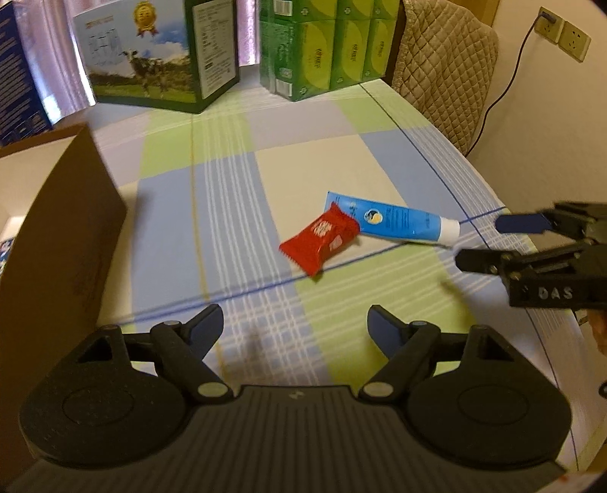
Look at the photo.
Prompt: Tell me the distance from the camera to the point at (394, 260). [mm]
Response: Approximately 257 mm.

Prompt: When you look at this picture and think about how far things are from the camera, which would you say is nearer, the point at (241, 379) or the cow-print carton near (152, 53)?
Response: The point at (241, 379), by the look of it.

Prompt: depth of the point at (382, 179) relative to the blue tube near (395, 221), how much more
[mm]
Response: Just about 48 mm.

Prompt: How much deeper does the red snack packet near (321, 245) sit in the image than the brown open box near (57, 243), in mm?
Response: It's 79 mm farther away.

